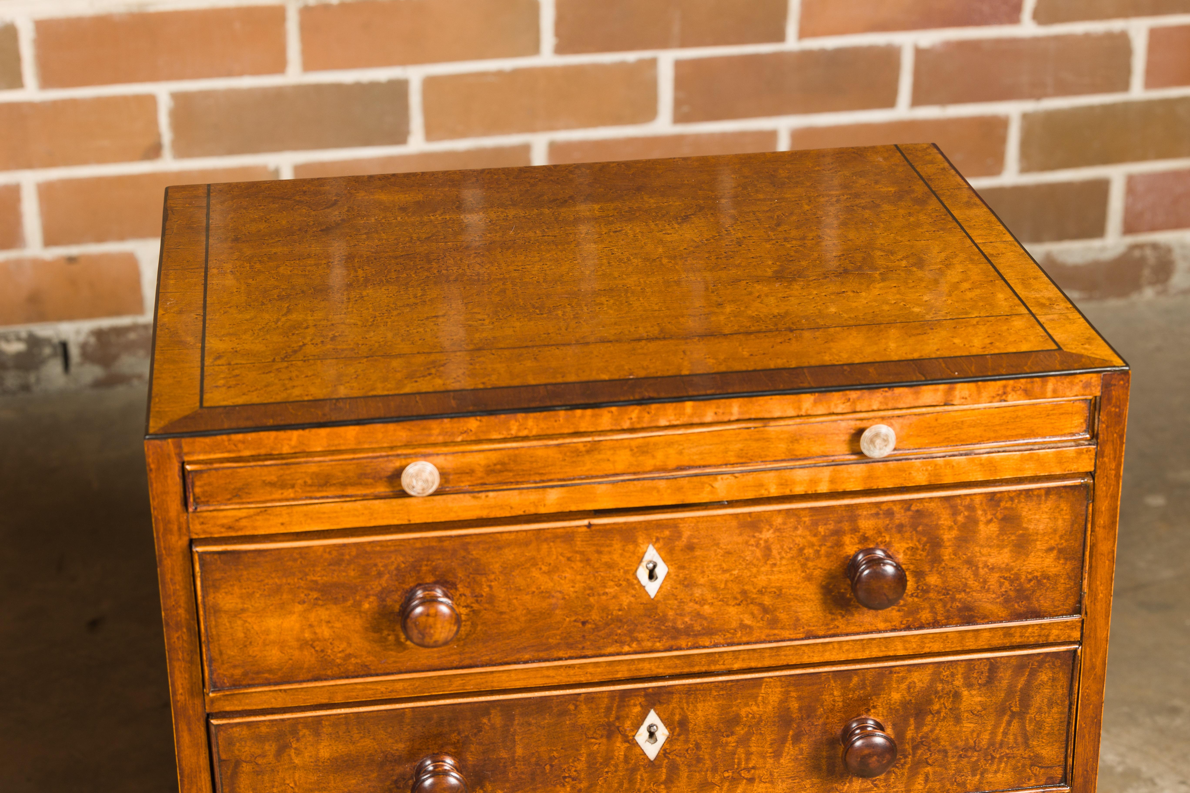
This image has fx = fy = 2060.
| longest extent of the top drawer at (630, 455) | 0.52 m. |
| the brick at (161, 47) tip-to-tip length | 0.23 m. |
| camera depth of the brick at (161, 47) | 1.93 m. |
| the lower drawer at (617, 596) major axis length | 0.52 m. |
